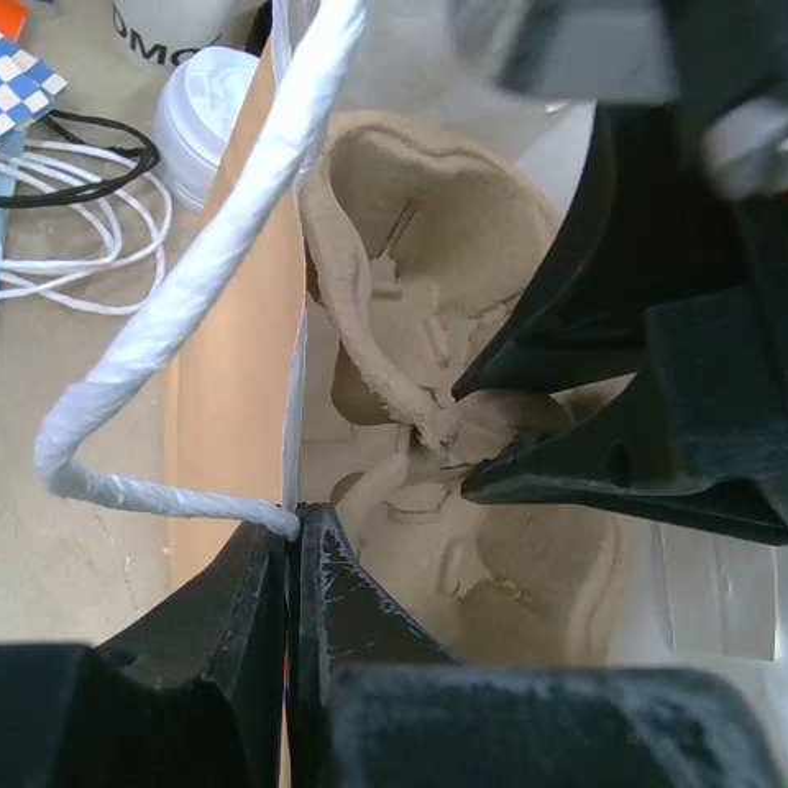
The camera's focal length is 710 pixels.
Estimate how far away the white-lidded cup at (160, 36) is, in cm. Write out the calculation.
Physical size ~ 6.4 cm
Edges: (117, 36), (220, 36)
Size in the image = 220 - 117 = 103 px
Depth = focal length * physical size / size in the image = 710 * 6.4 / 103 = 44.1 cm
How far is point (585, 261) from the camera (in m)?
0.132
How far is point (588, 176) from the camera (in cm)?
12.7
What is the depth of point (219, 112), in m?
0.394
